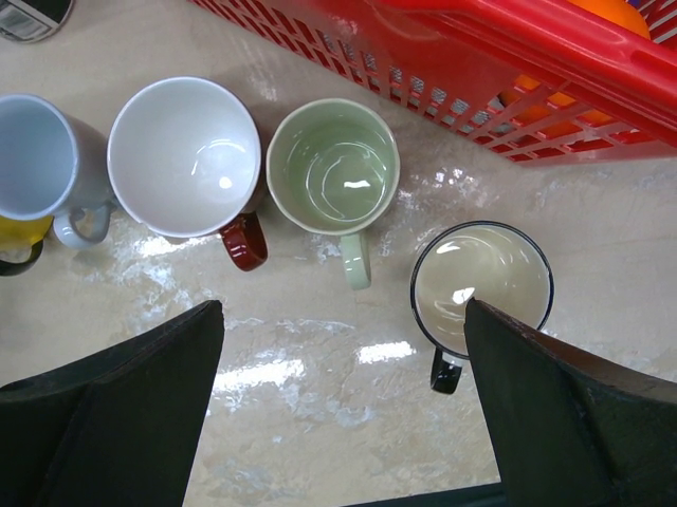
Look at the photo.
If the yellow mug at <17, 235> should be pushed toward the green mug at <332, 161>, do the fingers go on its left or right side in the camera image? Left.
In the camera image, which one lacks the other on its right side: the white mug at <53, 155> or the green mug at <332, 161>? The green mug.
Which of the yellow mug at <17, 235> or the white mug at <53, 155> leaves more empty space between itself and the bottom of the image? The white mug.
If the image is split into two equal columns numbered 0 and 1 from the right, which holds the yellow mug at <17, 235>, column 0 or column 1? Column 1.
